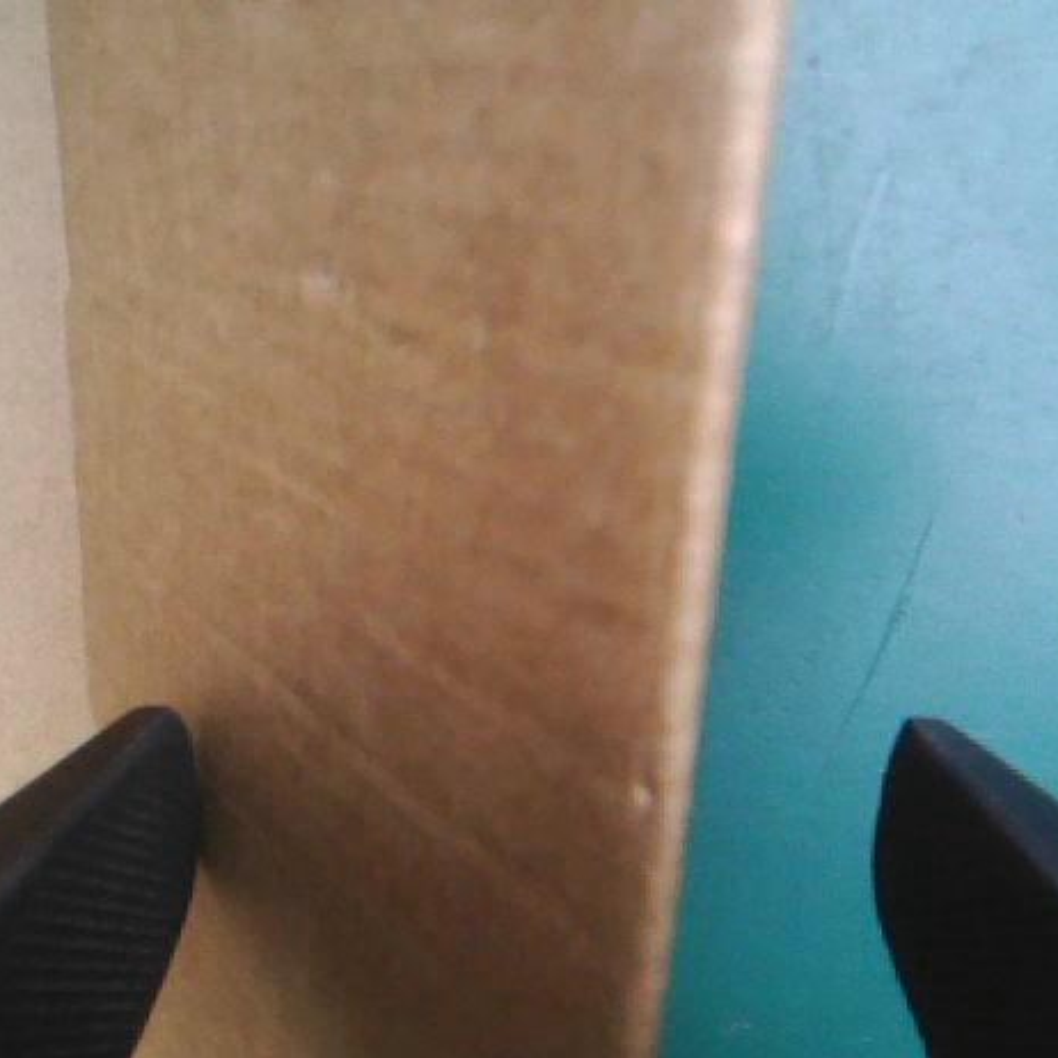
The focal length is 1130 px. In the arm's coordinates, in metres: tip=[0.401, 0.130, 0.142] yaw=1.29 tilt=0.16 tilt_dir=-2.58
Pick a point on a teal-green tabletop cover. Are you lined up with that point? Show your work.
Teal-green tabletop cover: at (988, 344)
Spot straight below the gripper: (538, 793)
Offset right in the picture ~ 0.057 m
Offset up in the picture ~ 0.044 m
Picture right, in the arm's axes = (cos(yaw), sin(yaw)) = (cos(1.29), sin(1.29)) = (0.277, 0.961)
Picture up, in the arm's axes = (-sin(yaw), cos(yaw)) = (-0.961, 0.277)
Move = offset right * picture right + offset up * picture up = 0.057 * (0.277, 0.961) + 0.044 * (-0.961, 0.277) = (-0.026, 0.067) m
Target = tip + move = (0.401, 0.130) + (-0.026, 0.067) = (0.375, 0.197) m
Distance to move = sqrt((-0.026)**2 + 0.067**2) = 0.072 m
Lined up (within 0.02 m)? 0.072 >= 0.02, so no
